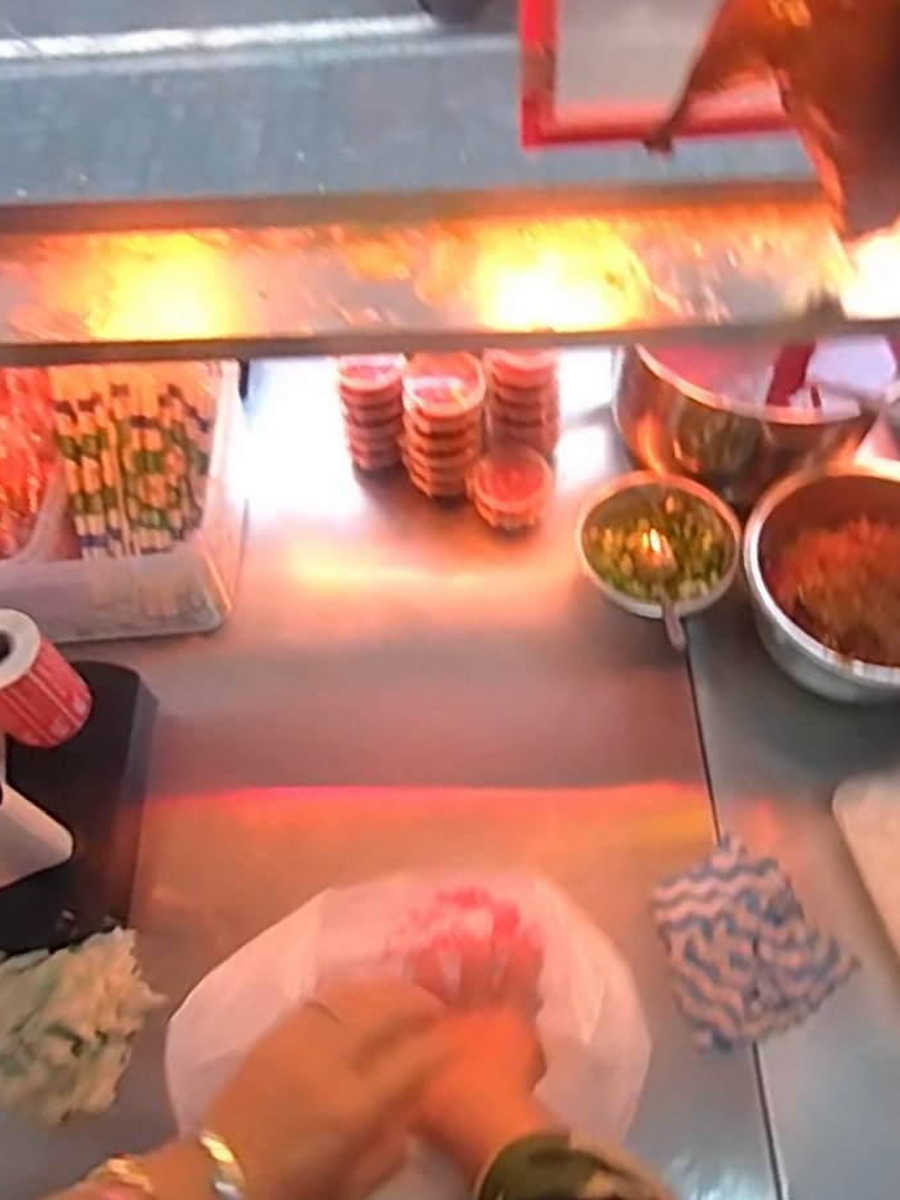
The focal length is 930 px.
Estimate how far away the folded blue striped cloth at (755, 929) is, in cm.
62.2
